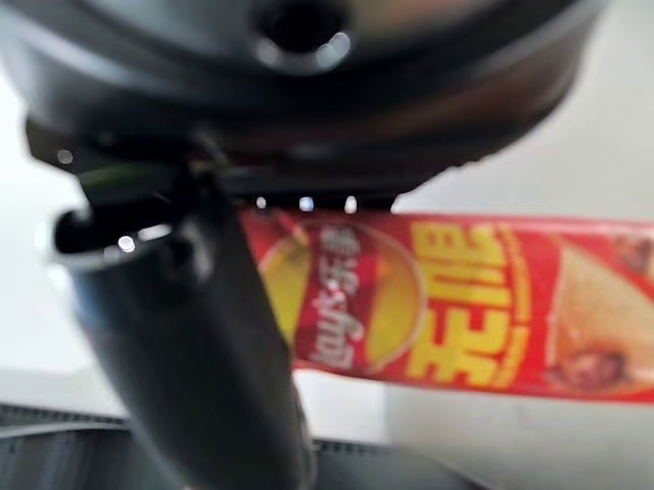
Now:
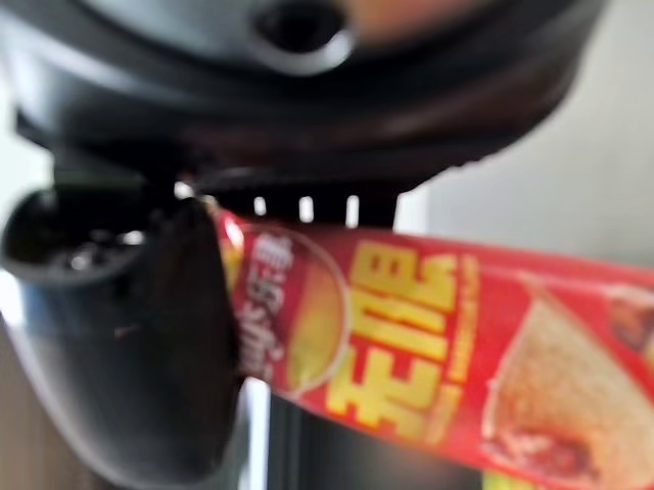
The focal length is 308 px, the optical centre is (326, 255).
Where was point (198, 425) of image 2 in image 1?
on the gripper
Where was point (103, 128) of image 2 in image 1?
on the gripper
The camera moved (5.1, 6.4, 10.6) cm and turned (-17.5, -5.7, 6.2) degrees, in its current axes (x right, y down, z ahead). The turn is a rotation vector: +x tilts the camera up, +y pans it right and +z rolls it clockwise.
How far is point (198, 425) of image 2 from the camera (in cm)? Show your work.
Match in image 1: it moves with the camera, so can't triangulate
Estimated depth: about 7.7 cm
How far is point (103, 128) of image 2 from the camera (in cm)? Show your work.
Match in image 1: it moves with the camera, so can't triangulate
Estimated depth: about 5.1 cm
